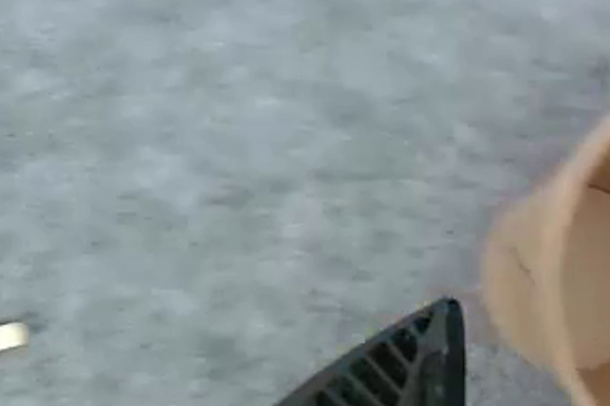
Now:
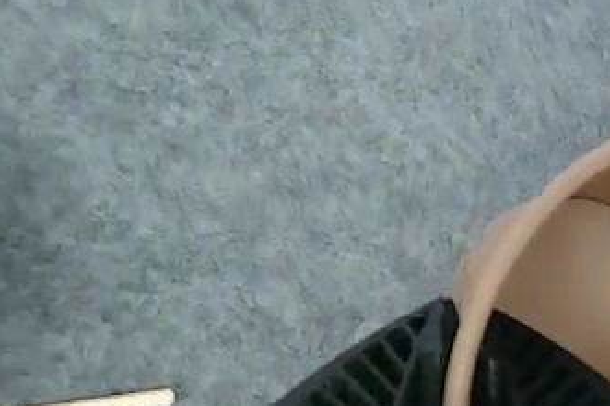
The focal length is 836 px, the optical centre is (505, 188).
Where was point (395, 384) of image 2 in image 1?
on the gripper
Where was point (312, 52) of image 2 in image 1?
out of view
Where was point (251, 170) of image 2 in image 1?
out of view
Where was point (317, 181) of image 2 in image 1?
out of view
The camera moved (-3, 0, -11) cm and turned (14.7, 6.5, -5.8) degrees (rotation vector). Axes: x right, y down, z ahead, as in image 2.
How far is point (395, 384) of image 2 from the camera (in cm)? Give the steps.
Same point in image 1: it moves with the camera, so can't triangulate
Depth by eye ≈ 11.8 cm
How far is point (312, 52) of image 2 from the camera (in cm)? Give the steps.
Same point in image 1: out of view, so can't triangulate
Depth by eye ≈ 34.5 cm
